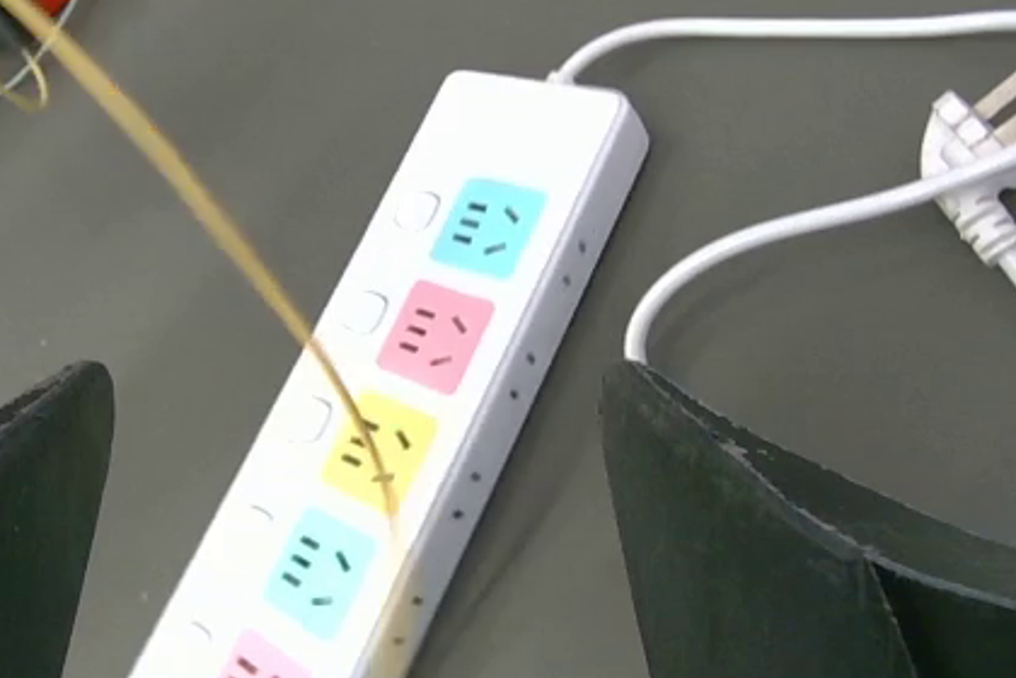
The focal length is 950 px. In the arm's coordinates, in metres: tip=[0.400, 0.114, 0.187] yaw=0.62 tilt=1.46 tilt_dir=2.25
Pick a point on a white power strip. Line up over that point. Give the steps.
White power strip: at (269, 671)
Spot straight below the gripper: (622, 607)
Offset right in the image: about -0.105 m
Offset up in the image: about -0.013 m
Image right, in the arm's axes = (cos(yaw), sin(yaw)) = (cos(0.62), sin(0.62)) = (0.814, 0.581)
Image up, in the arm's axes = (-sin(yaw), cos(yaw)) = (-0.581, 0.814)
Move = offset right * image right + offset up * image up = -0.105 * (0.814, 0.581) + (-0.013) * (-0.581, 0.814) = (-0.078, -0.072) m
Target = tip + move = (0.400, 0.114) + (-0.078, -0.072) = (0.322, 0.042) m
Length of the move = sqrt((-0.078)^2 + (-0.072)^2) = 0.106 m
Already lined up (within 0.02 m)? 0.106 >= 0.02, so no
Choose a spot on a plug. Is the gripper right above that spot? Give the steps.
Plug: at (963, 134)
Spot straight below the gripper: (622, 607)
Offset right in the image: about 0.123 m
Offset up in the image: about 0.110 m
Image right, in the arm's axes = (cos(yaw), sin(yaw)) = (cos(0.62), sin(0.62)) = (0.814, 0.581)
Image up, in the arm's axes = (-sin(yaw), cos(yaw)) = (-0.581, 0.814)
Move = offset right * image right + offset up * image up = 0.123 * (0.814, 0.581) + 0.110 * (-0.581, 0.814) = (0.036, 0.161) m
Target = tip + move = (0.400, 0.114) + (0.036, 0.161) = (0.436, 0.275) m
Length of the move = sqrt(0.036^2 + 0.161^2) = 0.165 m
Lined up (within 0.02 m)? 0.165 >= 0.02, so no
